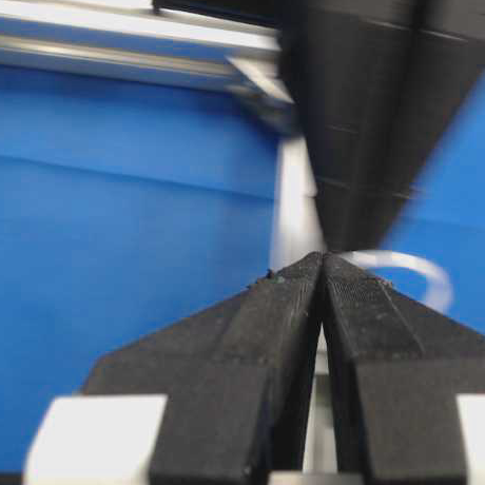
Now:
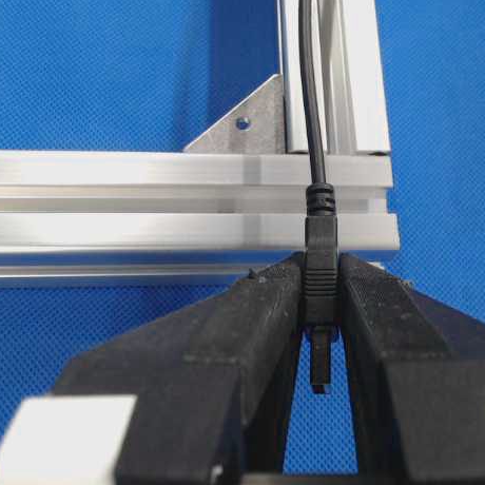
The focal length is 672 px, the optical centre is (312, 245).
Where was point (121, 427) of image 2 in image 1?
on the gripper
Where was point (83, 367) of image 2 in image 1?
on the gripper
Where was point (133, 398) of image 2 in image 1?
on the gripper
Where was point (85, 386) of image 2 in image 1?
on the gripper
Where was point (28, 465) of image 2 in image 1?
on the gripper
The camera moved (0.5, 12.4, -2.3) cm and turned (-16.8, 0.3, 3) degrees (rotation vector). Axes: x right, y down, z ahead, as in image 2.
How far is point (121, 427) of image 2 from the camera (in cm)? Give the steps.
In image 1: it moves with the camera, so can't triangulate
Estimated depth: about 6.5 cm
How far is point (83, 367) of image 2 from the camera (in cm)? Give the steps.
In image 1: it moves with the camera, so can't triangulate
Estimated depth: about 7.4 cm
